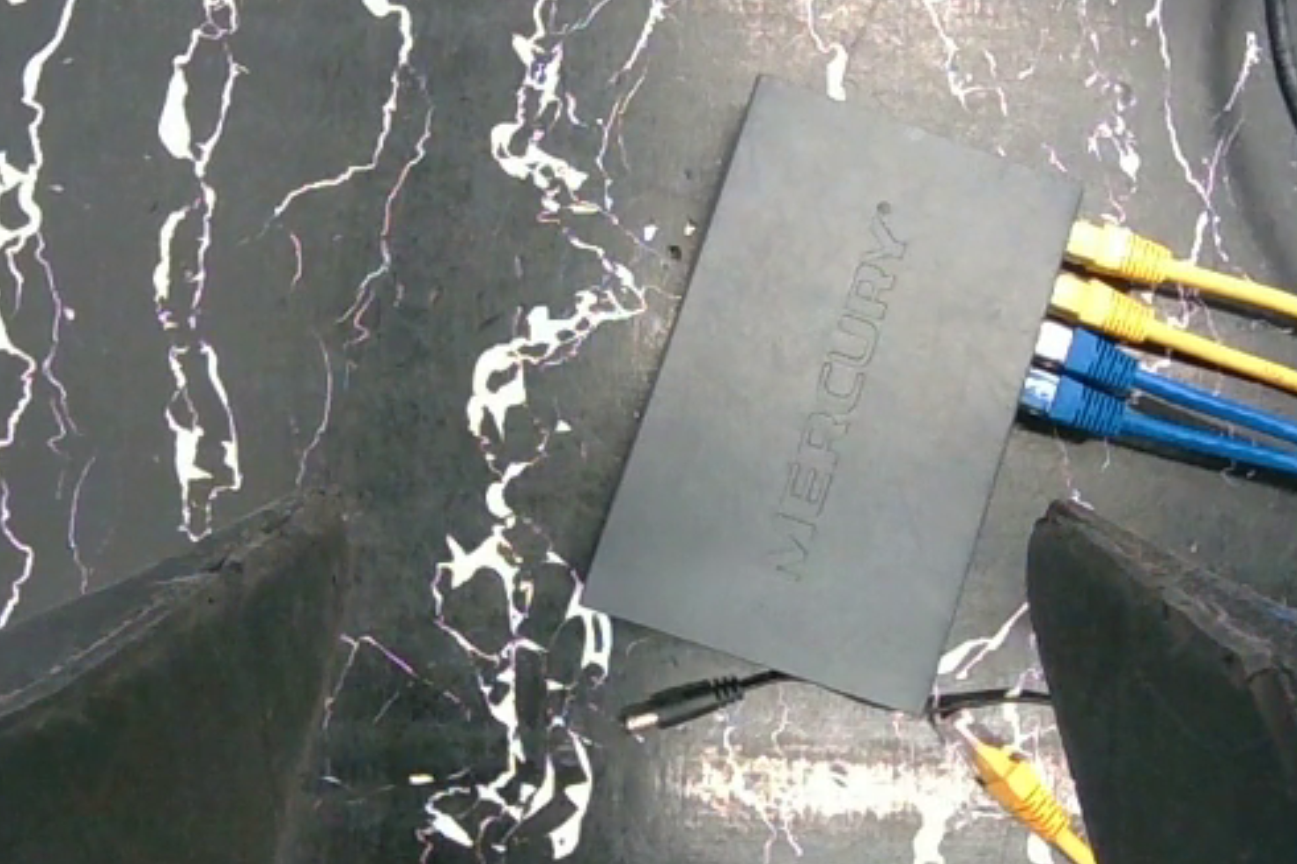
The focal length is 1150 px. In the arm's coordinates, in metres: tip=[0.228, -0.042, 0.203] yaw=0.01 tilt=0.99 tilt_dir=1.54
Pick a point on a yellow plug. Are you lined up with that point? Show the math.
Yellow plug: pixel (1108, 252)
Where the gripper would land if lowered vertically: (650, 516)
Offset right in the picture ≈ 0.134 m
Offset up in the picture ≈ 0.078 m
Picture right, in the arm's axes = (cos(yaw), sin(yaw)) = (cos(0.01), sin(0.01)) = (1.000, 0.010)
Picture up, in the arm's axes = (-sin(yaw), cos(yaw)) = (-0.010, 1.000)
Move = offset right × picture right + offset up × picture up = 0.134 × (1.000, 0.010) + 0.078 × (-0.010, 1.000) = (0.133, 0.079) m
Goal = tip + move = (0.228, -0.042) + (0.133, 0.079) = (0.361, 0.037) m
Length of the move = √(0.133² + 0.079²) = 0.155 m
Lined up (within 0.02 m)? 0.155 ≥ 0.02, so no
